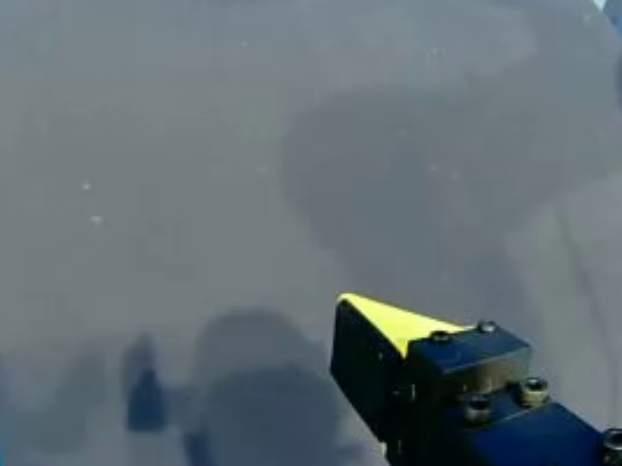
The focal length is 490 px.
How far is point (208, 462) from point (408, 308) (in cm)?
16.0

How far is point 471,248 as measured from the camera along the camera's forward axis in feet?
1.141

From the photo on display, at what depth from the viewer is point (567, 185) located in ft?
1.218

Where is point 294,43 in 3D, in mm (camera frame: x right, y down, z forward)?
(-10, -155, 388)

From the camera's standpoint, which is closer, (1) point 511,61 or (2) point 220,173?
(2) point 220,173

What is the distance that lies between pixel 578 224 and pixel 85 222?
1.251ft

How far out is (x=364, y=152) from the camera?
14.27 inches

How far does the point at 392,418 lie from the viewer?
94 millimetres

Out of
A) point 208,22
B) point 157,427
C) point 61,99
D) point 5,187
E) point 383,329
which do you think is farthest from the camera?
point 208,22

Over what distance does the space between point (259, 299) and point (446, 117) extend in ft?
0.656

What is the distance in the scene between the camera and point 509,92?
15.47 inches

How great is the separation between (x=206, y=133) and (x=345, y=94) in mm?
114

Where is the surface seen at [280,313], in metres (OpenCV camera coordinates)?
(-0.018, 0.052, 0.321)

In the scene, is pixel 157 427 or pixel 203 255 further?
pixel 203 255

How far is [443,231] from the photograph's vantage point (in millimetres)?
349

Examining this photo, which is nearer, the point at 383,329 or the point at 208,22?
the point at 383,329

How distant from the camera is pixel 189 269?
0.323 m

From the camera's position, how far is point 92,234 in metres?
0.321

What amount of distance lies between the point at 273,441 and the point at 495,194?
231 mm

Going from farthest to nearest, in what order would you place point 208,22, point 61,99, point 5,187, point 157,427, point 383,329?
point 208,22
point 61,99
point 5,187
point 157,427
point 383,329

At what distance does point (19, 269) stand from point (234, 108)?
0.658 feet

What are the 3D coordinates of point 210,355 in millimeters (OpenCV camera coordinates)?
(-60, 80, 308)

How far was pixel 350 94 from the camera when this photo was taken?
1.236 feet
